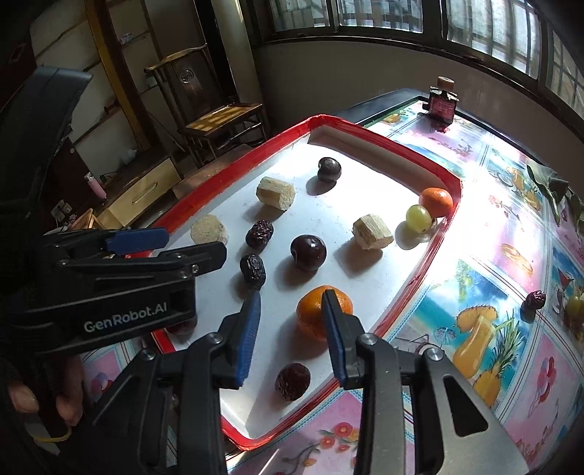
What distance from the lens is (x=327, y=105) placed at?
1.337m

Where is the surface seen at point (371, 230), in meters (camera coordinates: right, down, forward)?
(0.061, -0.008, 0.162)

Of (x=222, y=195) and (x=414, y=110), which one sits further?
(x=414, y=110)

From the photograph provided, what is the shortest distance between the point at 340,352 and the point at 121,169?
2.040 metres

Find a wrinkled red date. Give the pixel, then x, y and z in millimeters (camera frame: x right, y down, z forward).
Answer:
[292,381], at (2, 85, 117)

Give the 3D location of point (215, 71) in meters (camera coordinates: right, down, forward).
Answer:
(-0.522, -1.191, 1.193)

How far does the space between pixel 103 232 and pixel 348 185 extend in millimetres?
229

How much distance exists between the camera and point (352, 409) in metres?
0.115

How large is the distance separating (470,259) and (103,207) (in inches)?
70.49

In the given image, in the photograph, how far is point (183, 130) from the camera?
3.941ft

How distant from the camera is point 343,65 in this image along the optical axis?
100.7cm

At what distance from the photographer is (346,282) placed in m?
0.168

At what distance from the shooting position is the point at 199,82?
112.3 centimetres

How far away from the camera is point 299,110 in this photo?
5.069ft

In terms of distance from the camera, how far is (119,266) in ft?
0.226

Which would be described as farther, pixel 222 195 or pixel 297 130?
pixel 297 130

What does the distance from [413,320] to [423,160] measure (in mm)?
169

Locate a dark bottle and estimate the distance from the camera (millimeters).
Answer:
[442, 101], 285 millimeters

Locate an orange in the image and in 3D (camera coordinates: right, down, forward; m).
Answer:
(314,317), at (0.015, 0.047, 0.131)

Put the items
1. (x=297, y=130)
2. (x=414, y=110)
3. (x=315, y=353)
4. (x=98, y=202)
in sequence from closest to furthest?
1. (x=315, y=353)
2. (x=297, y=130)
3. (x=414, y=110)
4. (x=98, y=202)

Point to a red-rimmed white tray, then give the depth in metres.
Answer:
(233, 183), 0.237 metres
